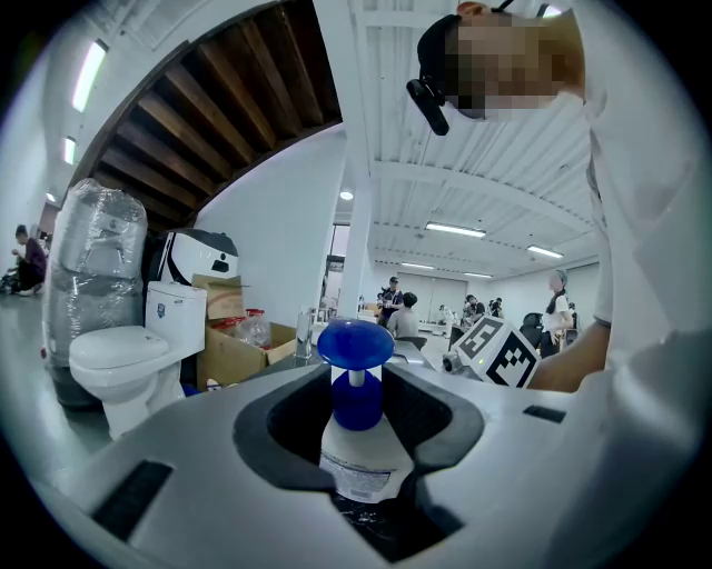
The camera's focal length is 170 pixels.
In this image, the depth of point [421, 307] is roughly 15.4 feet.
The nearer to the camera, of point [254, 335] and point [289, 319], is point [254, 335].
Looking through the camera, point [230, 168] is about 4.2 feet away.
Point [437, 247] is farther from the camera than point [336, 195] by 8.9 feet.
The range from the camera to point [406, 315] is 7.9 feet.
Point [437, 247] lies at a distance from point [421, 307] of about 5.8 feet.
